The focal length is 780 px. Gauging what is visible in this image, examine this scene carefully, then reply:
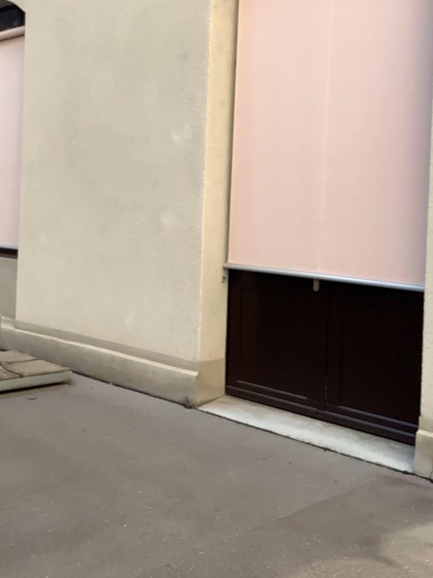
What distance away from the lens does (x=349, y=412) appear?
4.96 metres

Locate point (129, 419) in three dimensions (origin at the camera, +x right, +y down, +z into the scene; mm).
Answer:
(-557, 827, 5010)

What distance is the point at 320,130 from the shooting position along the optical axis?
194 inches

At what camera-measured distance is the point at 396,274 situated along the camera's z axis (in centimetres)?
457

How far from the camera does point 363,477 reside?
4.22 meters

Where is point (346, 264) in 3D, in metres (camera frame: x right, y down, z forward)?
(0.79, -0.15, 4.81)

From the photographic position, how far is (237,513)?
11.9 feet

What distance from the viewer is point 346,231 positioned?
4852 mm

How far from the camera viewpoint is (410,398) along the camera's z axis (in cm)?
499

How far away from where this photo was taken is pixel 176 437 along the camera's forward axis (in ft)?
15.4

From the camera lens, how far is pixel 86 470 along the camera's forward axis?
4059 millimetres
